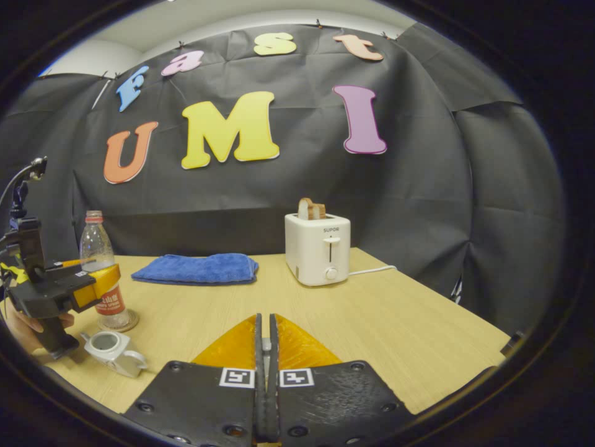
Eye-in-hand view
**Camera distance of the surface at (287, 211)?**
Around 70 cm.

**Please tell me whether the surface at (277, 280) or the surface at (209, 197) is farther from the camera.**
The more distant is the surface at (209, 197).

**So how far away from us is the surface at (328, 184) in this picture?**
Approximately 68 cm.

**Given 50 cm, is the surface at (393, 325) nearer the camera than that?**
yes

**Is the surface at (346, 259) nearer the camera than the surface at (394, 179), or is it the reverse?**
Should be the surface at (346, 259).

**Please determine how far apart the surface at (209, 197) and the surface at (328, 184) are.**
I'd say 42 cm.

